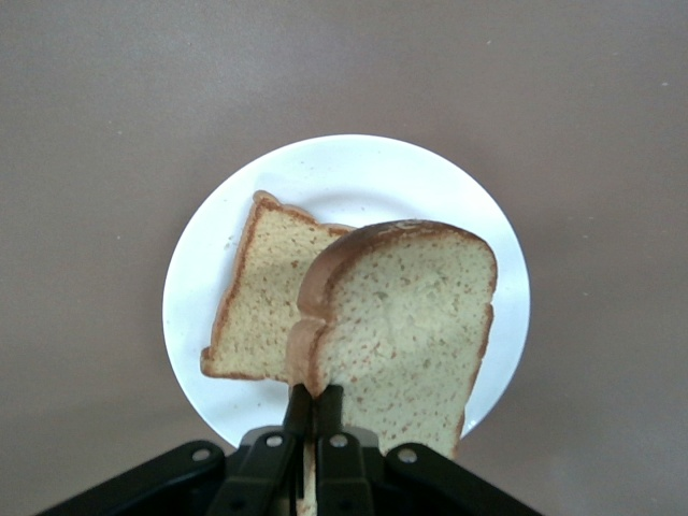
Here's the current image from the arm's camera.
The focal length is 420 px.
The distance from the camera to the plate near (355, 172) is 24 centimeters.
A string stretched from the spot at pixel (306, 401) to the spot at pixel (144, 26) would measure 23 centimeters.
Between the spot at pixel (306, 401) and the spot at pixel (144, 26), the more distant from the lens is the spot at pixel (144, 26).
The camera sees the spot at pixel (441, 289) at a depth of 17 centimeters.
Measured from the camera, the spot at pixel (515, 202) is 28 centimeters away.
